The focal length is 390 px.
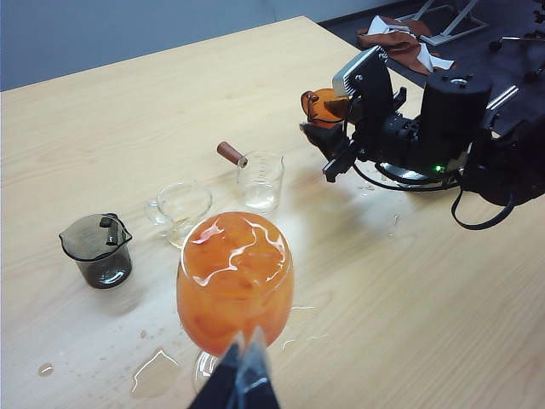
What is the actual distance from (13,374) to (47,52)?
5.410 ft

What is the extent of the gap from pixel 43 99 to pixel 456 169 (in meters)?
0.62

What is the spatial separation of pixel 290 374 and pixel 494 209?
0.38 meters

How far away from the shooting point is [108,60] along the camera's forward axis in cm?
182.2

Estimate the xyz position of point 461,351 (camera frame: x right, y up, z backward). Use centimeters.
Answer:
(19.2, -15.5, -41.2)

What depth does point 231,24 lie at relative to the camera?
7.270 feet

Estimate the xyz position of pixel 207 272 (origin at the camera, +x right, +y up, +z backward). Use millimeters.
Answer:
(-40, -37, -212)

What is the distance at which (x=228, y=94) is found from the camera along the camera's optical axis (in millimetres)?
686

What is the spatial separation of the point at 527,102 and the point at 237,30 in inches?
73.64

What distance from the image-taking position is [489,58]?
2849 millimetres

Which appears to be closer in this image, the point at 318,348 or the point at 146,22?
the point at 318,348

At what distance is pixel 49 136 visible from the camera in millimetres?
567

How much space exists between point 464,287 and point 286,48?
59.7 cm

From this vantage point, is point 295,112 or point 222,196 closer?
point 222,196

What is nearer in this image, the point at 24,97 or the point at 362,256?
the point at 362,256

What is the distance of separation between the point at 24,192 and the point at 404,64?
2.69 meters

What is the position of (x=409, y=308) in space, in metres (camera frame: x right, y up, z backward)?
(0.147, -0.116, -0.440)

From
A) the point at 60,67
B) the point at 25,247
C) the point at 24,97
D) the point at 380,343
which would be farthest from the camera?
the point at 60,67

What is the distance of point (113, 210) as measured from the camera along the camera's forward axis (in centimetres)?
48.9

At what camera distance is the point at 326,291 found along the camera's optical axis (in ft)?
1.45

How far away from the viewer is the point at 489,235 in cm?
52.6

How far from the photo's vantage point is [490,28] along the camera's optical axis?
3.21 m

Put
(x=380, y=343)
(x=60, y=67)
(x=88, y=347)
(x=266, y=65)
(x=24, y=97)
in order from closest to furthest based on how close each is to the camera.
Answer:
(x=88, y=347)
(x=380, y=343)
(x=24, y=97)
(x=266, y=65)
(x=60, y=67)
